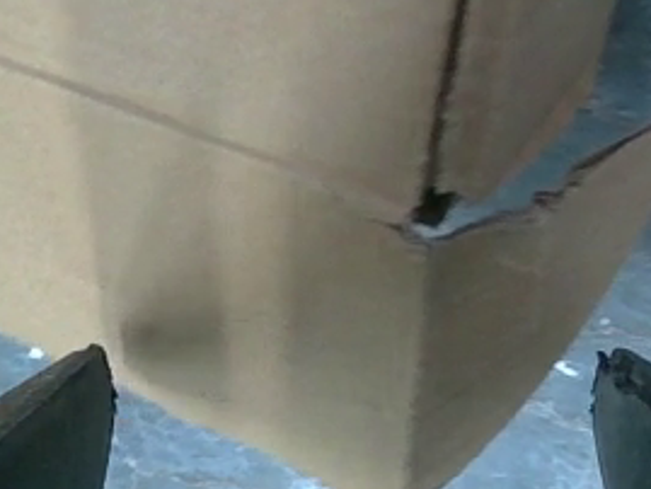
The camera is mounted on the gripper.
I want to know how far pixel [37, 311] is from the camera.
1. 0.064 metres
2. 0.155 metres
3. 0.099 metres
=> 2. 0.155 metres
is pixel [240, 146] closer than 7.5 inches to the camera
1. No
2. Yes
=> 2. Yes
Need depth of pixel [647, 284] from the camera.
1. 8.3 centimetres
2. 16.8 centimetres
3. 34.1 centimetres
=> 2. 16.8 centimetres
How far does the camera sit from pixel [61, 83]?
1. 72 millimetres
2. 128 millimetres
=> 2. 128 millimetres
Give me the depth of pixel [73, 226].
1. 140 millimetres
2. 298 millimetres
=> 1. 140 millimetres
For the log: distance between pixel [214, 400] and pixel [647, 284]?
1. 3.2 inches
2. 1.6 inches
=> 1. 3.2 inches
